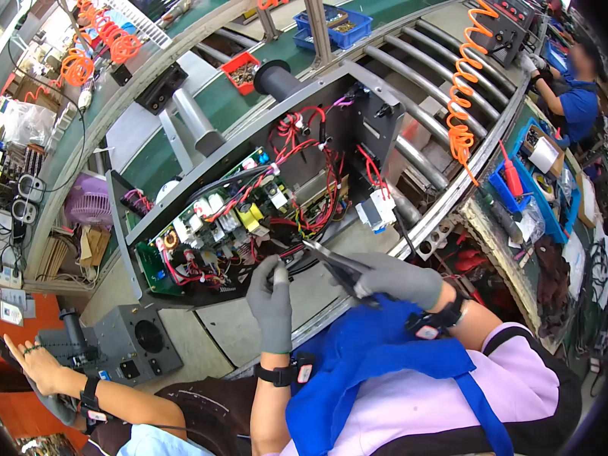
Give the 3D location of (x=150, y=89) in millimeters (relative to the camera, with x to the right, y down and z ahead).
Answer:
(-628, -573, 685)

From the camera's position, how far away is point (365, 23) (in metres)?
0.661

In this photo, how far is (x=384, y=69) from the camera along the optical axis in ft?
3.881

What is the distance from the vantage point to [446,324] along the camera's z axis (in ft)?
0.933

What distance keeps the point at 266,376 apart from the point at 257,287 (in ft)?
0.490

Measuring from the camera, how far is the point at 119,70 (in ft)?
0.911

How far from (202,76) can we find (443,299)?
1156 mm

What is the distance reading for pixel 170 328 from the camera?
64.2 cm

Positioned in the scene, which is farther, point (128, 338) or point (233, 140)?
point (128, 338)

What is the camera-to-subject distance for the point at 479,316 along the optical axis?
0.263 meters

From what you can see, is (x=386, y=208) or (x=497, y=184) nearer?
(x=386, y=208)

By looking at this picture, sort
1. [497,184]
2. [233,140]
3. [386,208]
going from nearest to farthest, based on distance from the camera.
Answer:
[233,140] → [386,208] → [497,184]

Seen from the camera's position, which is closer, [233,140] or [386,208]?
[233,140]

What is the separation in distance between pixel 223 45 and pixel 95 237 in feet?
4.358

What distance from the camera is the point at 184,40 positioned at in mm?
370

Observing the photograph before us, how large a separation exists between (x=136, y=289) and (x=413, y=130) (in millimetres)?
960

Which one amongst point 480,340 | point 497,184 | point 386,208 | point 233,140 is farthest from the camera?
point 497,184

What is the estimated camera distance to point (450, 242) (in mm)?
836

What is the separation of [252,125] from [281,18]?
3.350 feet

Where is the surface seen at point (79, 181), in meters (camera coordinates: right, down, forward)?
(-0.660, -0.129, 0.440)

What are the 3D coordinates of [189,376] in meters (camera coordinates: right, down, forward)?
(-0.374, 0.511, 0.604)

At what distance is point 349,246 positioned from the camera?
1.960 ft

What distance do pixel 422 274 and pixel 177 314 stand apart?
71.0 centimetres
